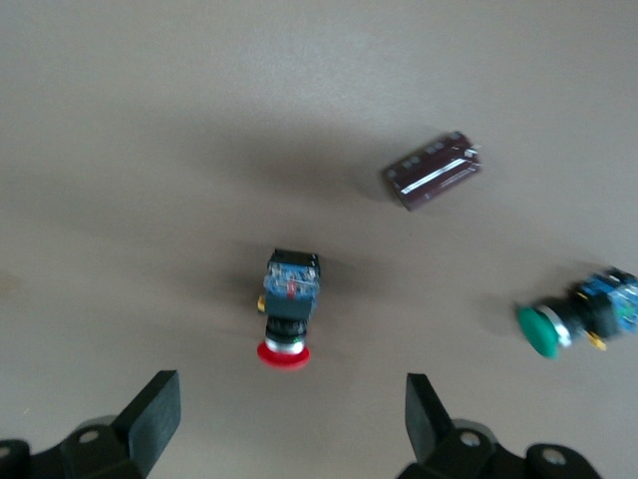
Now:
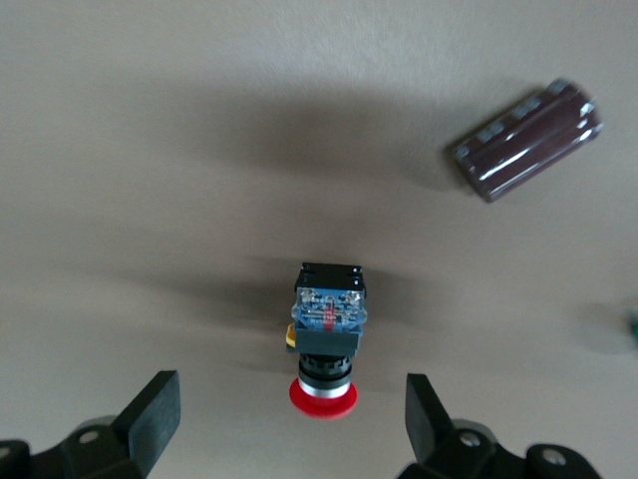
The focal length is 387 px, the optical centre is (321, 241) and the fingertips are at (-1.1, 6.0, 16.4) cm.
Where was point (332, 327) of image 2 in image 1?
[293, 296]
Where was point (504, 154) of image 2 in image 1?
[420, 178]
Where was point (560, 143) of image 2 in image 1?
[457, 174]
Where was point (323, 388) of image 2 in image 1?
[283, 343]
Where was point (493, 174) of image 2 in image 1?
[413, 192]
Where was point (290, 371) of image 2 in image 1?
[258, 336]
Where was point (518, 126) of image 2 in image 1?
[429, 160]
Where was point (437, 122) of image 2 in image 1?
[377, 152]
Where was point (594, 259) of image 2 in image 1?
[488, 260]
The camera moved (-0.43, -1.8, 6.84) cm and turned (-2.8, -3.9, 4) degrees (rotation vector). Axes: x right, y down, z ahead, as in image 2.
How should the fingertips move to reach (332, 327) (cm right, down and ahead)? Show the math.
Same point in image 1: (293, 296)
Lens distortion: small
Without the rotation = (293, 296) rotated by (2.8, 3.9, -4) degrees = (323, 278)
Parallax in y = 278 - 327 = -49 px
Pixels from centre = 278 - 241 = 37 px
Depth = (focal length × move down - pixels from centre × move ahead) / parallax = (387 × (-1.8) - 37 × 6.84) / (-49) = (-696.6 - 253.08) / (-49) = -949.68 / (-49) = 19.4 cm
Right of the camera = (x - centre x) × depth / focal length = (332 - 321) × 19.4 / 387 = 0.6 cm
Down from the camera = (y - centre y) × depth / focal length = (327 - 241) × 19.4 / 387 = 4.3 cm
Offset = (right, down, depth) - fingertips = (0.6, 4.3, 19.4) - (-1.1, 6.0, 16.4) = (1.7, -1.7, 3.0) cm
Would the fingertips close on that exact spot? no
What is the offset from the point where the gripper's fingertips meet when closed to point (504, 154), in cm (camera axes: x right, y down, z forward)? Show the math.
Same point in image 1: (420, 178)
Lens distortion: small
Without the rotation = (420, 178) rotated by (2.8, 3.9, -4) degrees = (444, 149)
Parallax in x = 444 - 504 = -60 px
Pixels from centre = 444 - 321 = 123 px
Depth = (focal length × move right - pixels from centre × move ahead) / parallax = (387 × (-0.43) - 123 × 6.84) / (-60) = (-166.41 - 841.32) / (-60) = -1007.73 / (-60) = 16.8 cm
Right of the camera = (x - centre x) × depth / focal length = (504 - 321) × 16.8 / 387 = 7.9 cm
Down from the camera = (y - centre y) × depth / focal length = (154 - 241) × 16.8 / 387 = -3.8 cm
Offset = (right, down, depth) - fingertips = (7.9, -3.8, 16.8) - (-1.1, 6.0, 16.4) = (9.0, -9.8, 0.4) cm
Would the fingertips close on that exact spot? no
